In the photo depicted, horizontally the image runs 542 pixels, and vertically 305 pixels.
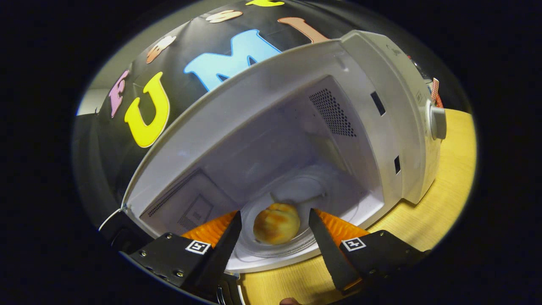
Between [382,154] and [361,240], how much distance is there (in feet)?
0.30

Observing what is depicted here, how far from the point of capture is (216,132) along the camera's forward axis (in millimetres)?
83

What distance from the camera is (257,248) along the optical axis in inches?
6.30

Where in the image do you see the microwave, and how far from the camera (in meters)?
[372,140], 0.099 meters

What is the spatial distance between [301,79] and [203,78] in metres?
0.49

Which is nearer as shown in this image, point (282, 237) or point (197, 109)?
point (197, 109)

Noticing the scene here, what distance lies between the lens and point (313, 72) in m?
0.08

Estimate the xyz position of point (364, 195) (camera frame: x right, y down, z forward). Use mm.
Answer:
(126, 60, 159)

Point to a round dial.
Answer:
(437,122)

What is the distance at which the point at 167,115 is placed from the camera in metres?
0.39

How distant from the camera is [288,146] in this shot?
0.31 m

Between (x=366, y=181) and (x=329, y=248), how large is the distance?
11.7 centimetres

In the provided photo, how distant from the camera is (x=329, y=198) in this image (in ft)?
0.63

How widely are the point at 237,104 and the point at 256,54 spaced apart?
47.8 centimetres

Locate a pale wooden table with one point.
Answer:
(453, 187)

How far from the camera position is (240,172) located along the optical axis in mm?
317

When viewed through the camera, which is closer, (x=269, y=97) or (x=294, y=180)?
(x=269, y=97)

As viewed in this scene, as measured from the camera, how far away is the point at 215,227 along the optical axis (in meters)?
0.10

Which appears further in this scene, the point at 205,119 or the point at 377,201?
the point at 377,201

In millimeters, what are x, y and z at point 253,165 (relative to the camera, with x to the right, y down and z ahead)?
(-48, 21, 316)

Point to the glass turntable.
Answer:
[334,199]
